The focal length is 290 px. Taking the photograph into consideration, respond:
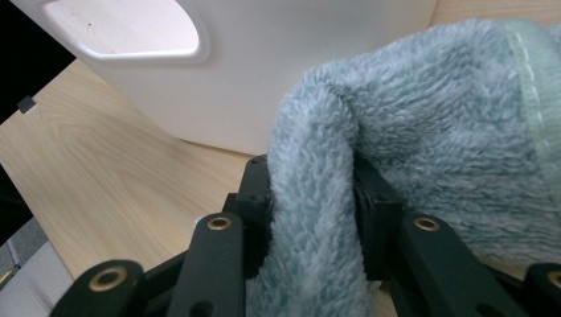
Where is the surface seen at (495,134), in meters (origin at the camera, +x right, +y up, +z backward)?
(0.060, 0.007, -0.080)

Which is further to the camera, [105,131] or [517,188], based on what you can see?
[105,131]

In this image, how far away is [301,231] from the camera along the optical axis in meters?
0.072

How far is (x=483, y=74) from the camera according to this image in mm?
69

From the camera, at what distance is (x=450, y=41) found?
0.235 ft

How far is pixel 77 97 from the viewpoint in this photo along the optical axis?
1.155ft

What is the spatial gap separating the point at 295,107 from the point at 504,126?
58 millimetres

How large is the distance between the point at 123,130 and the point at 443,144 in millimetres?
267

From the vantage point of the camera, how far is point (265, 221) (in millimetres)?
74

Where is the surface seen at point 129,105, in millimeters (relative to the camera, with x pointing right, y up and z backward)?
(-153, 54, -290)

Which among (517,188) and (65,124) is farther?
(65,124)

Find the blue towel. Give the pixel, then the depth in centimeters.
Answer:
(424,139), 7.9 centimeters

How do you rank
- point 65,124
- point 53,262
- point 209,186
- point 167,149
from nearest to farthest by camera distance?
point 209,186
point 167,149
point 53,262
point 65,124

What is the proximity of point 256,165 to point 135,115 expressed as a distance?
0.225 metres

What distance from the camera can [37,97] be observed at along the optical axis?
1.337 feet

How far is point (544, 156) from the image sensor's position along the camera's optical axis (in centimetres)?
6.5

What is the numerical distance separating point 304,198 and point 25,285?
0.314 meters

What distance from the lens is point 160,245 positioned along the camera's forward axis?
172 millimetres
